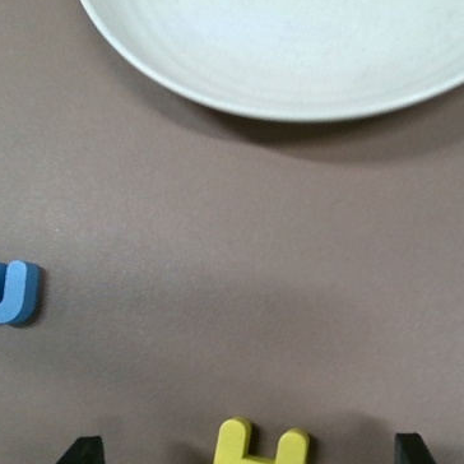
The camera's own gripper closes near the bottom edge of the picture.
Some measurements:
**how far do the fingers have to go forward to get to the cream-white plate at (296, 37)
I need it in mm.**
Approx. 43 mm

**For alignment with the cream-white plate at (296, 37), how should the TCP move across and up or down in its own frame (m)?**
Right 0.016 m, up 0.143 m

